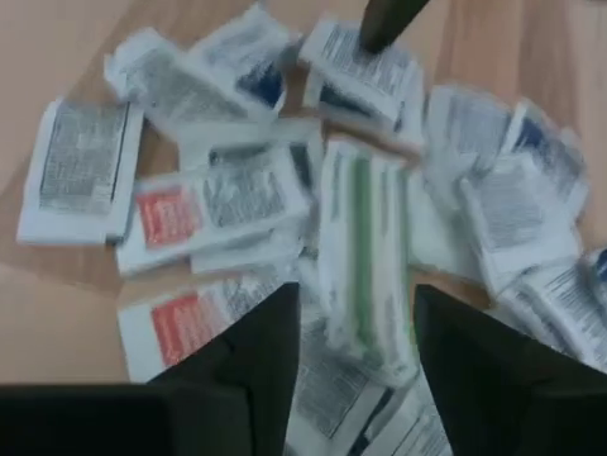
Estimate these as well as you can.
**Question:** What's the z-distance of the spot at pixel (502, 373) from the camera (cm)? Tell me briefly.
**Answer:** It's 6.3 cm away.

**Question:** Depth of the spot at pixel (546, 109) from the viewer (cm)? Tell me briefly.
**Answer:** It's roughly 19.7 cm from the lens.

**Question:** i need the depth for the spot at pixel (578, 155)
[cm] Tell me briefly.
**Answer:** Roughly 18.7 cm from the viewpoint.

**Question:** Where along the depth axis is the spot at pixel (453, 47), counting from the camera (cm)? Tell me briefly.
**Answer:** I'd estimate 19.8 cm.

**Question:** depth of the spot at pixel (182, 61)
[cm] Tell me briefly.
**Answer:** It's about 15.5 cm away.

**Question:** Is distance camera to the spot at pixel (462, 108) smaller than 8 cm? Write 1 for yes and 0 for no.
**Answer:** 0

